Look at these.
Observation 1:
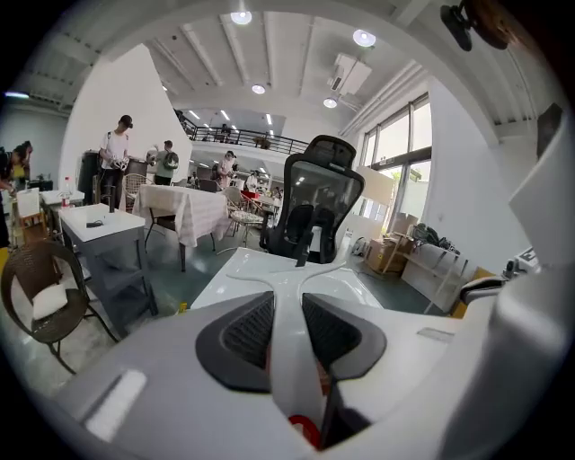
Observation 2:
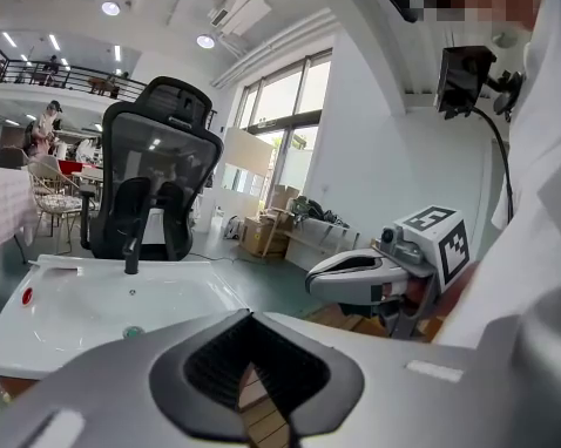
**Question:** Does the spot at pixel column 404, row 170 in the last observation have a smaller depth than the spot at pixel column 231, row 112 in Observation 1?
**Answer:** Yes.

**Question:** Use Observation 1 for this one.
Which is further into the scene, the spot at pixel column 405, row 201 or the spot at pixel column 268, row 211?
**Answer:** The spot at pixel column 405, row 201.

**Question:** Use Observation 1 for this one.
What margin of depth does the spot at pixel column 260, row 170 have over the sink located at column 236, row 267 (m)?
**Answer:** 5.51 m.

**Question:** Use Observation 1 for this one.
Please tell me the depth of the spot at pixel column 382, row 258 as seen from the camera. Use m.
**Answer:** 2.02 m.

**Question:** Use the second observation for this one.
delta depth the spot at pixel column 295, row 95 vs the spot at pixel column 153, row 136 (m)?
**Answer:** 3.25 m.

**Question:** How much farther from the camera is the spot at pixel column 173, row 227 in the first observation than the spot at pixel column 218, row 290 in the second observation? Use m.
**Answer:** 0.45 m.

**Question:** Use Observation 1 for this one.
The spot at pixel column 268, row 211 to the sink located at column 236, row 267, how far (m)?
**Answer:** 0.56 m.

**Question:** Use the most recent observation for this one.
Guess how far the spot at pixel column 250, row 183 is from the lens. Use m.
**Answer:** 3.58 m.

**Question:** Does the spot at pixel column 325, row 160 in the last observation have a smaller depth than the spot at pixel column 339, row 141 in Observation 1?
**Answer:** No.

